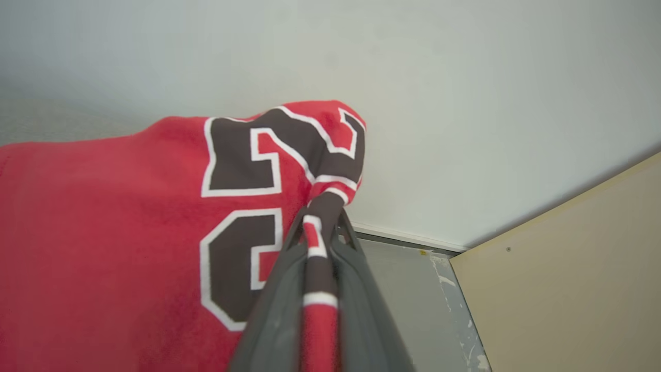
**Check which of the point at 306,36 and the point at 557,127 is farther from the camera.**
the point at 557,127

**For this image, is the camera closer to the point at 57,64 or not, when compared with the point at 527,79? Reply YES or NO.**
YES

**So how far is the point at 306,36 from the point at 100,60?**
26.5 cm

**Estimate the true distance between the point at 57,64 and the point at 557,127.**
77.5 cm

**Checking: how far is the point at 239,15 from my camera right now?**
28.8 cm

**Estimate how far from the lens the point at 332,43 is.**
31.9 cm

